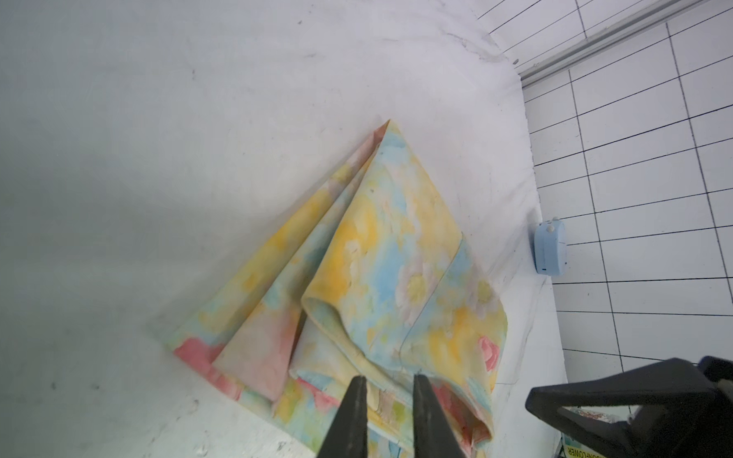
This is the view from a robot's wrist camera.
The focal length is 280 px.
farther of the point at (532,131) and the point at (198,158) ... the point at (532,131)
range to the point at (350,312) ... 6.1 inches
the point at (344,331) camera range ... 5.9 inches
